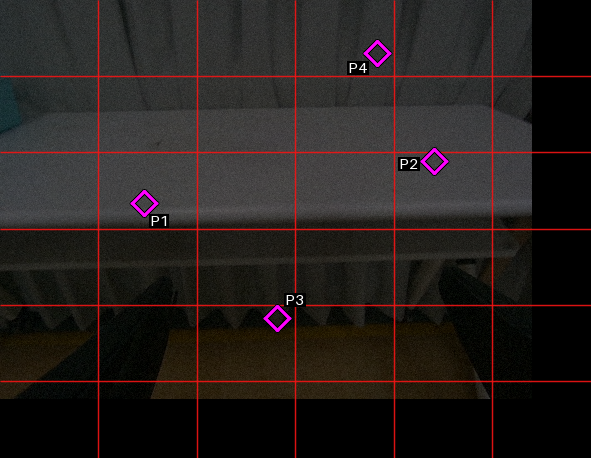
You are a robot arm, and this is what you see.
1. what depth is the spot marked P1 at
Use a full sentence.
The range from the camera to the spot marked P1 is 44.0 cm.
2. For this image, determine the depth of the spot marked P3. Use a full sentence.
The distance between the lens and the spot marked P3 is 94.6 cm.
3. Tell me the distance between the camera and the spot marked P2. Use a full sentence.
The depth of the spot marked P2 is 51.7 cm.
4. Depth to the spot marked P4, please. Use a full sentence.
As far as I can tell, the spot marked P4 is 67.3 cm from the camera.
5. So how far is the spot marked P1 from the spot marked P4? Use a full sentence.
From the spot marked P1 to the spot marked P4 it is 54.9 cm.
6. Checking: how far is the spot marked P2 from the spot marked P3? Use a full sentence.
Going straight from the spot marked P2 to the spot marked P3 covers 62.7 cm.
